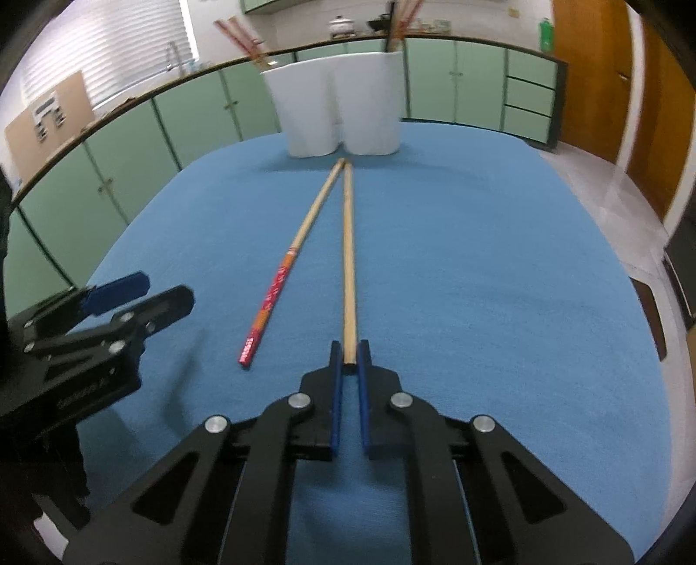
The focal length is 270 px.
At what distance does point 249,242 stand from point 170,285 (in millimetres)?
79

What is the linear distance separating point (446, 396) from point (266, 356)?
0.10 m

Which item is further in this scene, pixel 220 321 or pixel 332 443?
pixel 220 321

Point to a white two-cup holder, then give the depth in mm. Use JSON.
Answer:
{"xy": [339, 104], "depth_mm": 241}

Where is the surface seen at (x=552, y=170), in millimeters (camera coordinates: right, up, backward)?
(263, 148, -246)

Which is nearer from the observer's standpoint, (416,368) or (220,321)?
(416,368)

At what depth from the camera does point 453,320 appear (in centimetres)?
13.8

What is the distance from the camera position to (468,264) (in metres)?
0.16

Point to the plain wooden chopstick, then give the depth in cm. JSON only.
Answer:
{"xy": [348, 243], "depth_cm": 18.1}

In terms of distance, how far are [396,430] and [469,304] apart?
0.320 ft

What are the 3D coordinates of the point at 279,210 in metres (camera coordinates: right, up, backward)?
(-0.063, 0.067, -0.229)

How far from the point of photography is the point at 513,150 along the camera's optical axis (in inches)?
11.01

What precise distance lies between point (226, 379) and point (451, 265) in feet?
0.50

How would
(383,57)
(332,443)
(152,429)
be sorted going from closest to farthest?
1. (332,443)
2. (152,429)
3. (383,57)

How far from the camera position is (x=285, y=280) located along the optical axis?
17.2 centimetres

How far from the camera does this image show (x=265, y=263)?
0.19m

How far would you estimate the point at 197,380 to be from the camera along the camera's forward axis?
131 mm

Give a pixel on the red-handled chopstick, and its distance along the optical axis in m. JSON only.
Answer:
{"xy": [283, 270], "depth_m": 0.174}

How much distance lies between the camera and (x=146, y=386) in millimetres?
130

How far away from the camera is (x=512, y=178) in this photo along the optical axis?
9.05 inches
